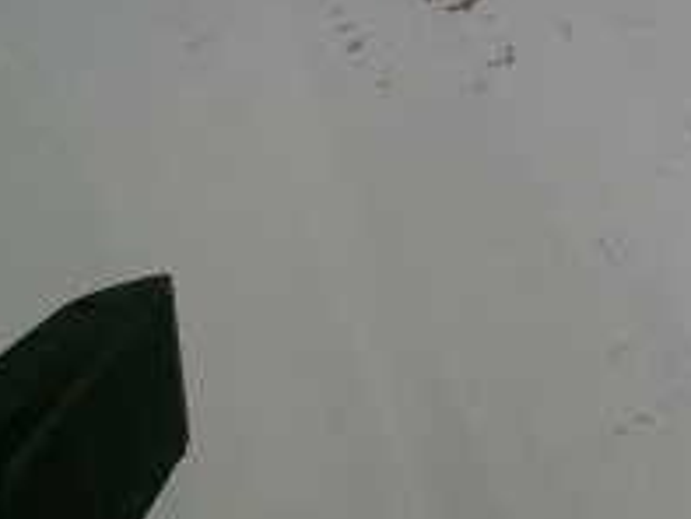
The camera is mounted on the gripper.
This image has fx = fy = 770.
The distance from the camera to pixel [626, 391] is 0.28 meters.
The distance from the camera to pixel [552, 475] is 0.27 meters.
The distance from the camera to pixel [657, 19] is 0.33 meters.
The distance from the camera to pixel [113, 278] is 0.30 meters.
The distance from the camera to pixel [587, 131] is 0.32 meters.
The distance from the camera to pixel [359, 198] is 0.31 meters.
